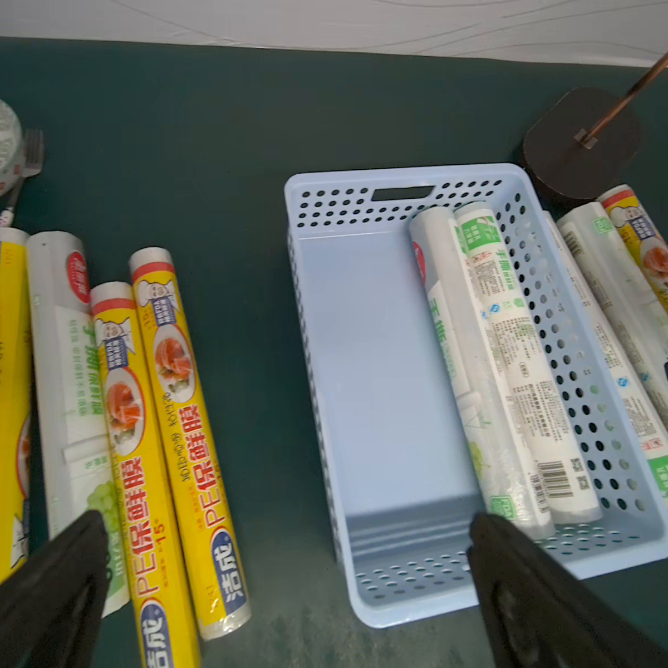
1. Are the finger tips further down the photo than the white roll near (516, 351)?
Yes.
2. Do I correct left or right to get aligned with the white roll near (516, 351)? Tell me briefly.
Right for the white roll near (516, 351).
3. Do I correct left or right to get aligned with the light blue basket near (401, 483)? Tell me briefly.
Right for the light blue basket near (401, 483).
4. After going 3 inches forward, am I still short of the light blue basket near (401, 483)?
yes
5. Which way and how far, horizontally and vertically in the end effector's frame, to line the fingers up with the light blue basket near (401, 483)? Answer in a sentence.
Move 3.8 inches to the right and 7.4 inches down.
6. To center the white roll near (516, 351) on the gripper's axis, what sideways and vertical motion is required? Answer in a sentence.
The in-plane displacement from the gripper axis to the white roll near (516, 351) amounts to 8.1 inches to the right and 3.6 inches down.
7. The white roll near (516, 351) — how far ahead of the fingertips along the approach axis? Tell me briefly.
Roughly 9.3 inches ahead of the tips.
